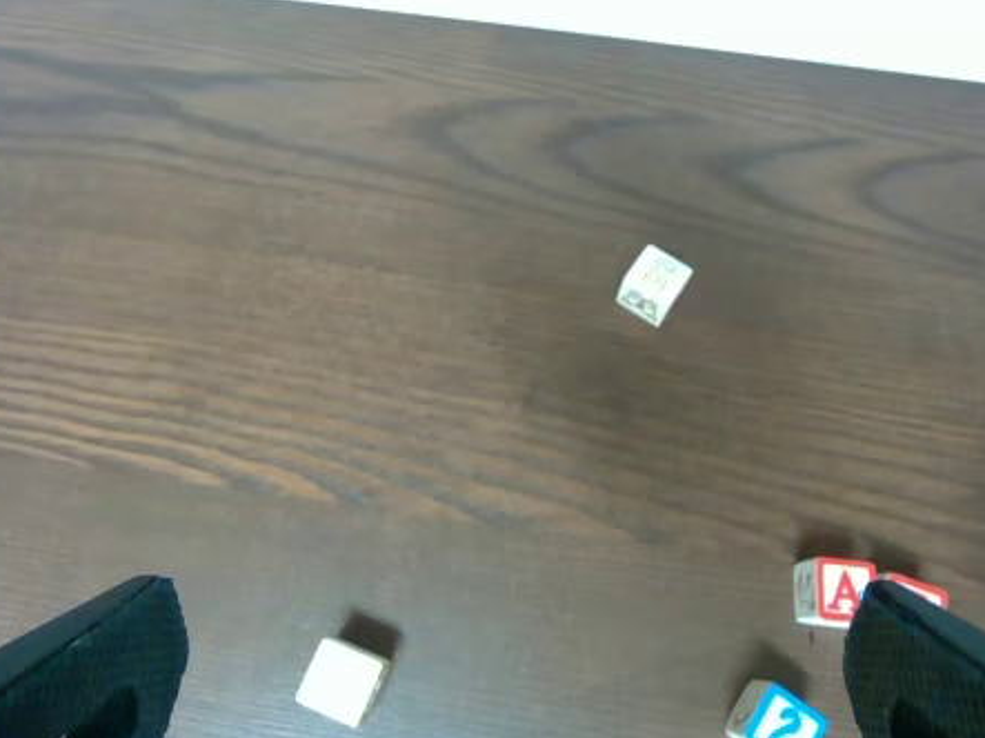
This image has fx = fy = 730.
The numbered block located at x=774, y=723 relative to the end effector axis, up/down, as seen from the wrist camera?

22.1 cm down

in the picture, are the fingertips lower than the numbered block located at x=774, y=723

no

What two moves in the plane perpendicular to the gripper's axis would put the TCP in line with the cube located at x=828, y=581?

15.5 cm right and 17.9 cm down

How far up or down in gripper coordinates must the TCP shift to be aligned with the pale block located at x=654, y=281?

6.8 cm down

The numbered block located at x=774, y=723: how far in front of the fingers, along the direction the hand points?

15.1 cm

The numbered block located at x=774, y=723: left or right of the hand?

right

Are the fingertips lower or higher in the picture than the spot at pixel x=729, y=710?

higher

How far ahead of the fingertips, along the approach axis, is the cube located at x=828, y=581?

19.7 cm

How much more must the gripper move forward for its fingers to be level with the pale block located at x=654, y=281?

31.8 cm

